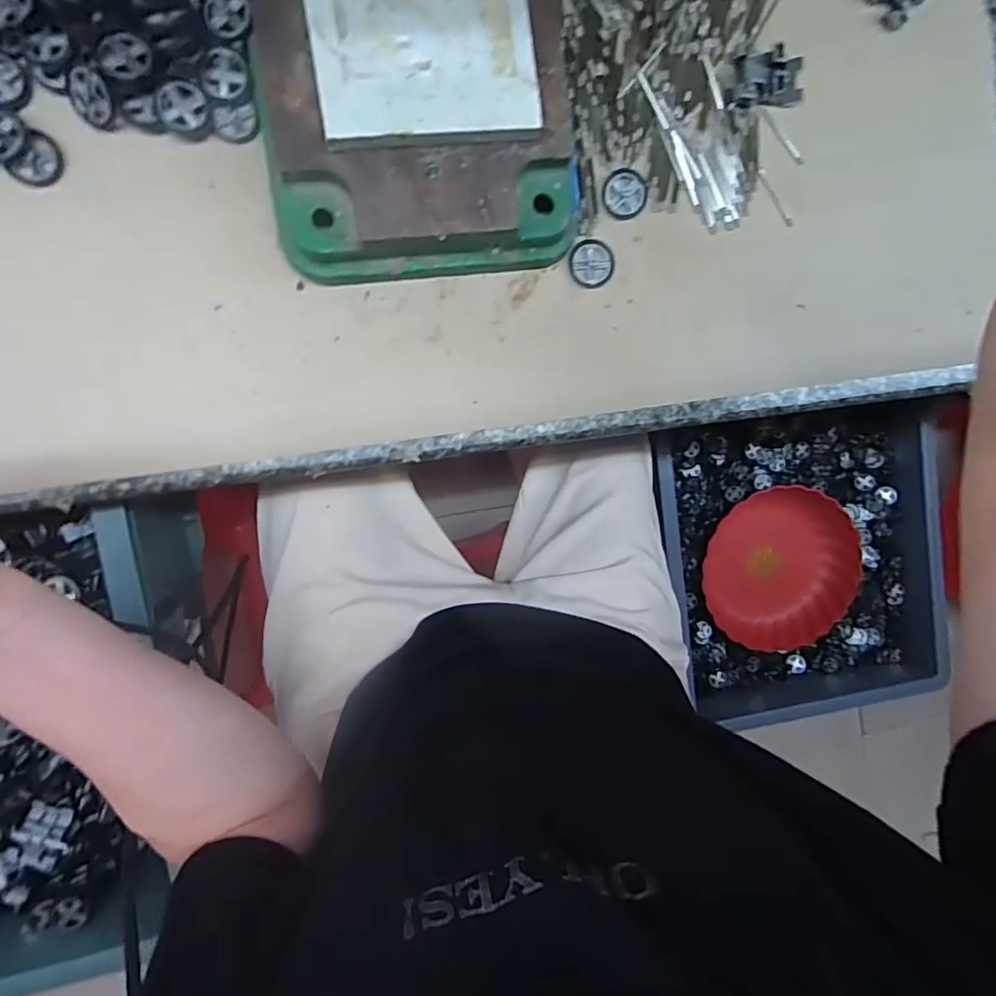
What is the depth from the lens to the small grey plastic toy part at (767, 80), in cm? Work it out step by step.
Opposite edges: (733, 65), (803, 65)
True span across the line of sight ≈ 4.3 cm
Span in the image = 803 - 733 = 70 px
Focal length ≈ 580 px
Distance from the camera = focal length × true span / span in the image = 580 × 4.3 / 70 = 35.6 cm
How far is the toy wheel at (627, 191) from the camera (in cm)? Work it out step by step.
Opposite edges: (624, 168), (624, 221)
True span across the line of sight ≈ 3.2 cm
Span in the image = 221 - 168 = 53 px
Distance from the camera = focal length × true span / span in the image = 580 × 3.2 / 53 = 35.0 cm
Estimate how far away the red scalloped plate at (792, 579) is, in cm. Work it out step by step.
Opposite edges: (782, 486), (782, 652)
True span across the line of sight ≈ 24.9 cm
Span in the image = 652 - 486 = 166 px
Distance from the camera = focal length × true span / span in the image = 580 × 24.9 / 166 = 87.0 cm
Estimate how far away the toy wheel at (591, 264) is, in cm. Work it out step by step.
Opposite edges: (591, 238), (591, 289)
True span across the line of sight ≈ 3.1 cm
Span in the image = 289 - 238 = 51 px
Distance from the camera = focal length × true span / span in the image = 580 × 3.1 / 51 = 35.3 cm
